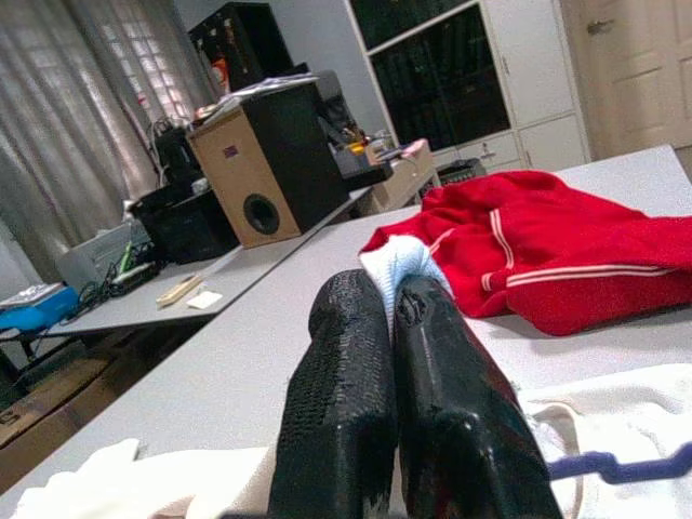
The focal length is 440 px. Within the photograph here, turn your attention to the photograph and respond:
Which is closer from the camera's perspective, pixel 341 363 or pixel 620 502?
pixel 341 363

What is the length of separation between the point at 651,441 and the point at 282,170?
35.78 inches

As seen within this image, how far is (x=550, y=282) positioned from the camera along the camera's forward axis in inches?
14.43

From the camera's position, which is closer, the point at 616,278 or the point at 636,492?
the point at 636,492

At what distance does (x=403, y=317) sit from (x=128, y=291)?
133.0 centimetres

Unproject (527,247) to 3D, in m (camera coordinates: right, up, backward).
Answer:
(0.188, 0.018, -0.453)

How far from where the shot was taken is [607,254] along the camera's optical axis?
1.192ft

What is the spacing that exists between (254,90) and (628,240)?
0.86 meters

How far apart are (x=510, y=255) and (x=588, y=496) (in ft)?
0.96

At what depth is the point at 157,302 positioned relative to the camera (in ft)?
3.12

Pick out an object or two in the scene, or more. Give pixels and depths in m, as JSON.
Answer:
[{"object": "white shirt", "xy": [403, 264], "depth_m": 0.088}]

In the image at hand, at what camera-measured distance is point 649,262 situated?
0.33 m

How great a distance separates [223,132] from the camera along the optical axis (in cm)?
101.5

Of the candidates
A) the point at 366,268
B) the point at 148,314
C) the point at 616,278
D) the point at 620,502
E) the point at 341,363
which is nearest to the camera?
the point at 341,363

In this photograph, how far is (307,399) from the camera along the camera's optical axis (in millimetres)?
61

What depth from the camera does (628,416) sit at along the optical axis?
0.25 meters

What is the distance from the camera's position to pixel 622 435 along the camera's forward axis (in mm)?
242

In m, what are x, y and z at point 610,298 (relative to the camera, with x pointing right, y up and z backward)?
(0.211, -0.027, -0.347)
